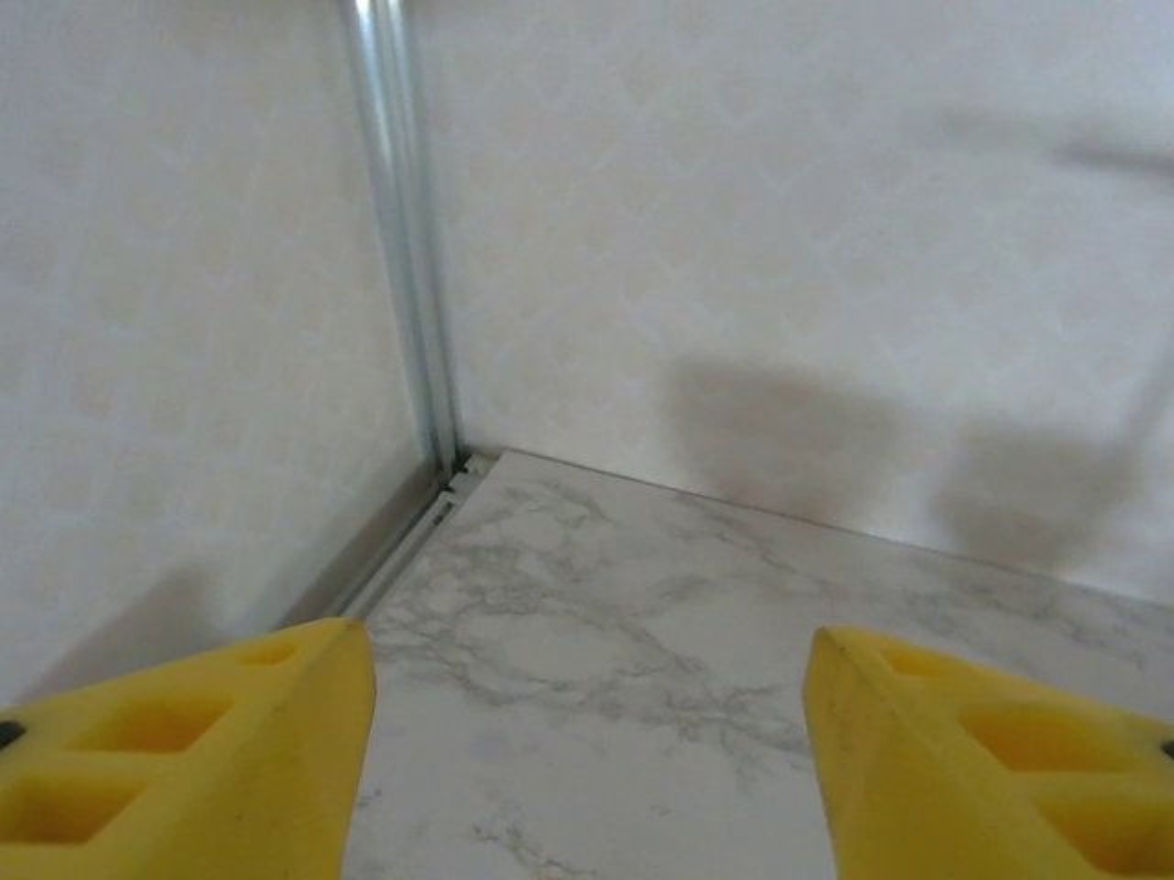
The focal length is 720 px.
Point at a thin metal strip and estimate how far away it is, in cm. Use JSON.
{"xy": [380, 28], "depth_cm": 48.2}
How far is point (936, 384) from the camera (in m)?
0.50
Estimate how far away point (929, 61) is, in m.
0.39
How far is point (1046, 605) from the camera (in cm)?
53.6
